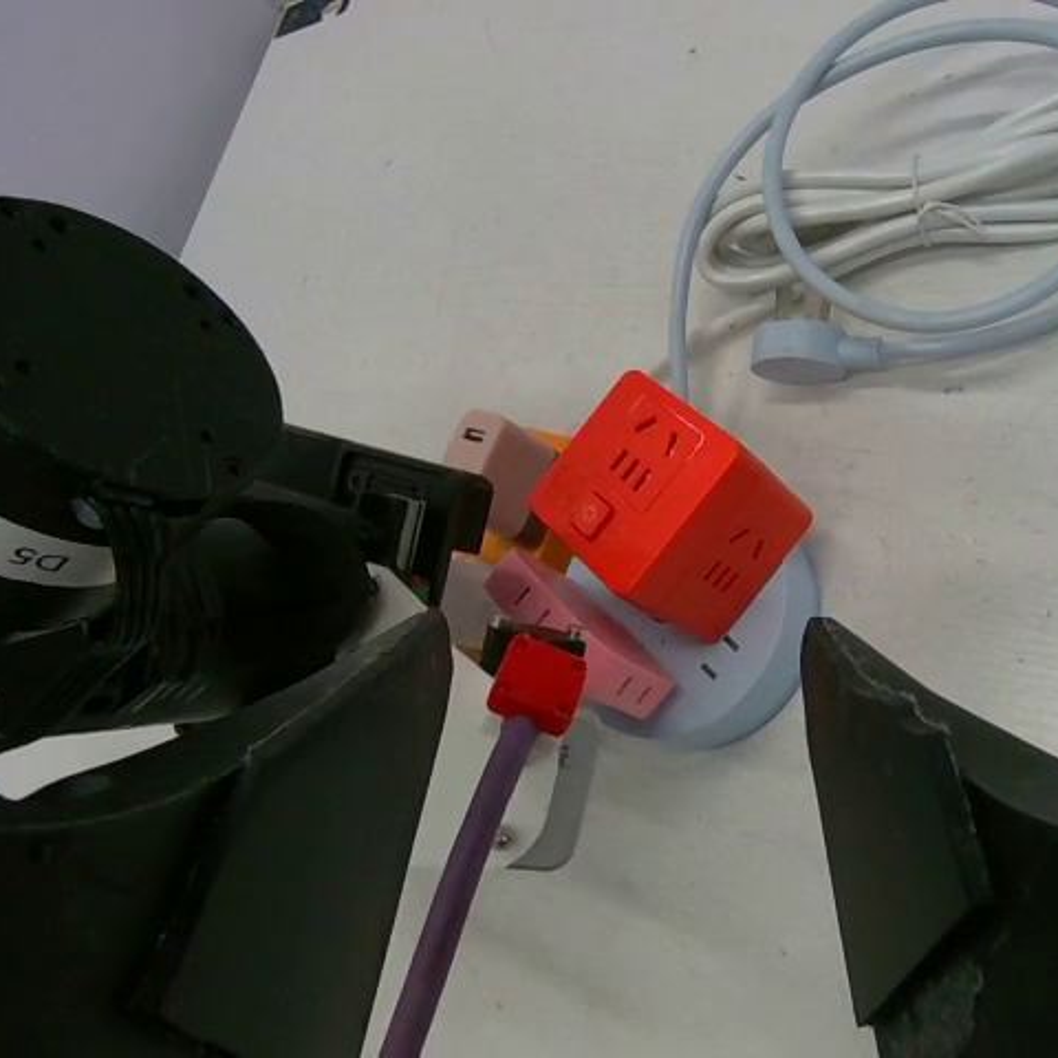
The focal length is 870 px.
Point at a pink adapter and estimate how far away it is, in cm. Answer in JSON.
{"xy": [627, 682], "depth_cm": 27.6}
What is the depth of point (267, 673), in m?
0.218
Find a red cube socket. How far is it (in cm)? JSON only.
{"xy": [655, 497], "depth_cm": 26.3}
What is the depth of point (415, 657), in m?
0.132
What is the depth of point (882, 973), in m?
0.098
